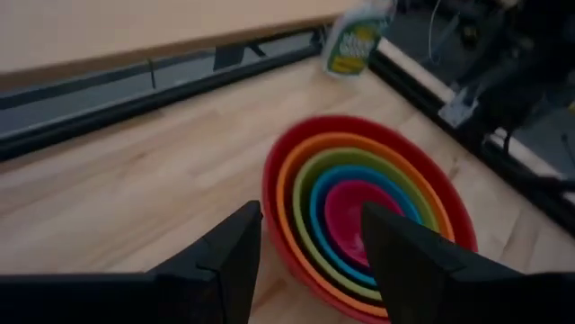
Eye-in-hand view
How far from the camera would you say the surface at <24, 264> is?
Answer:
11.2 inches.
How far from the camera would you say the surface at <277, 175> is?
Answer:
12.6 inches.
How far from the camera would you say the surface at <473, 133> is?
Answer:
24.6 inches.
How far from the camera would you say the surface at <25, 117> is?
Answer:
14.6 inches.
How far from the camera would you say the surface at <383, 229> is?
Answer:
3.4 inches.
